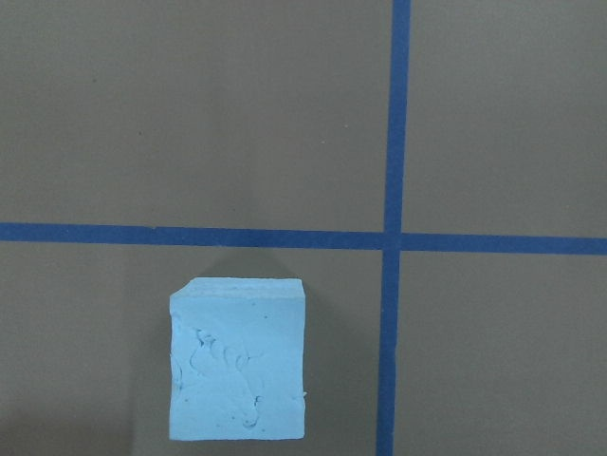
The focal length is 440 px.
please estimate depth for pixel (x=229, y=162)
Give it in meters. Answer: roughly 0.241 m
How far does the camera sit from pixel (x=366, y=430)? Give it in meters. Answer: roughly 0.253 m
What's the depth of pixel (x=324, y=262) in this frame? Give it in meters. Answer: roughly 0.247 m
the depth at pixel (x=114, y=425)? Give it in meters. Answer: roughly 0.245 m
